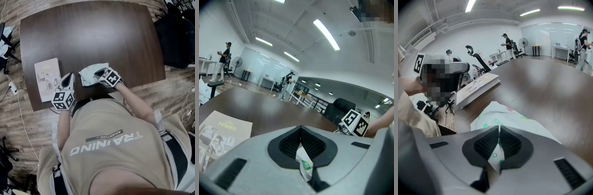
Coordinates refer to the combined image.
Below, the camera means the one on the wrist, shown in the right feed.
Operator: Check whether the distance from the camera to the surface at (484, 61) is below 6000 millimeters.
1) No 2) Yes
Robot: 2)
Operator: Please report the distance between the lens and the surface at (537, 107).
1) 149 millimeters 2) 82 millimeters
Robot: 1)
Operator: Tell me how far into the scene the surface at (479, 57) sits, measured from the camera.
1) 821 millimeters 2) 1677 millimeters
Robot: 1)
Operator: How much distance separates the camera from the surface at (529, 57)?
1) 2993 millimeters 2) 4813 millimeters
Robot: 1)
